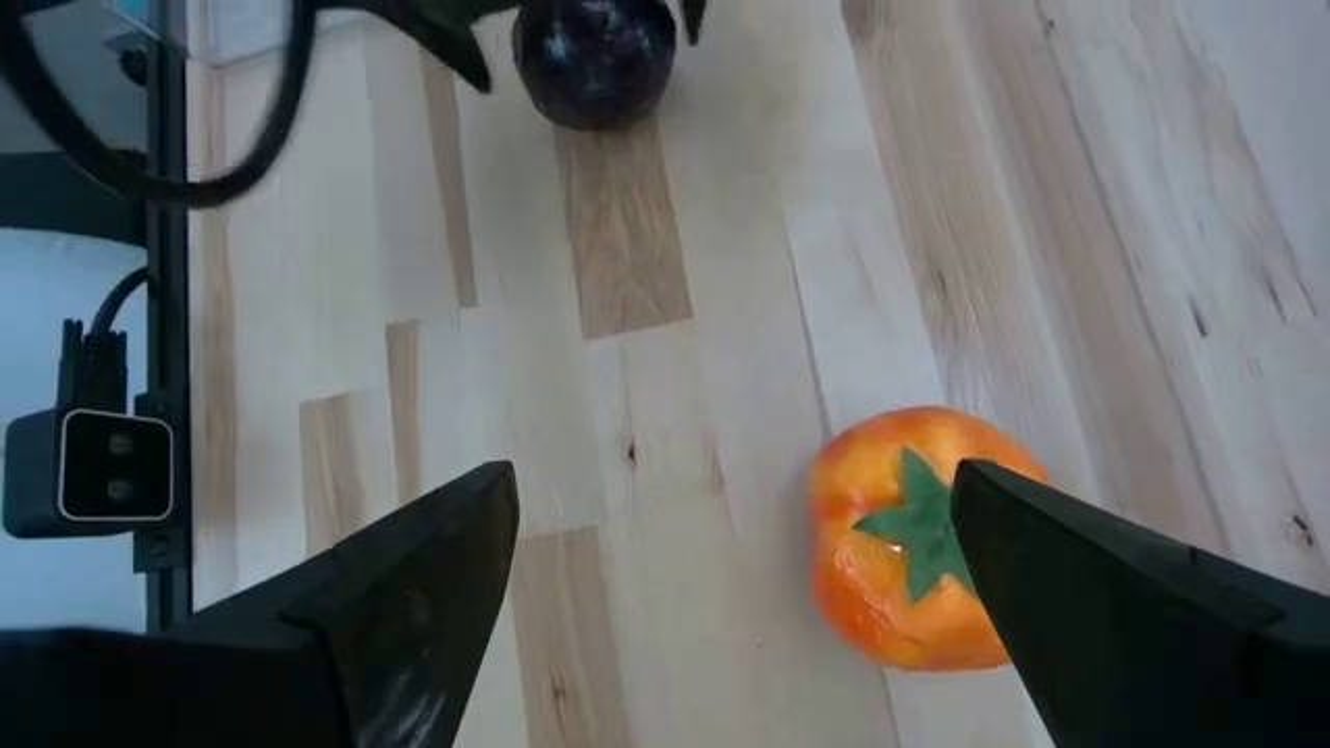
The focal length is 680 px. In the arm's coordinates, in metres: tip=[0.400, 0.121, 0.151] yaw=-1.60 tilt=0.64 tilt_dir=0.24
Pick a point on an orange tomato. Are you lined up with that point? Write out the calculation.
Orange tomato: pixel (915, 543)
Going straight down, the gripper lands at: (781, 529)
Offset right in the picture ≈ 0.039 m
Offset up in the picture ≈ -0.007 m
Picture right, in the arm's axes = (cos(yaw), sin(yaw)) = (cos(-1.60), sin(-1.60)) = (-0.029, -1.000)
Picture up, in the arm's axes = (-sin(yaw), cos(yaw)) = (1.000, -0.029)
Move = offset right × picture right + offset up × picture up = 0.039 × (-0.029, -1.000) + (-0.007) × (1.000, -0.029) = (-0.008, -0.039) m
Target = tip + move = (0.400, 0.121) + (-0.008, -0.039) = (0.392, 0.082) m
Distance to move = √((-0.008)² + (-0.039)²) = 0.040 m
Lined up (within 0.02 m)? 0.040 ≥ 0.02, so no
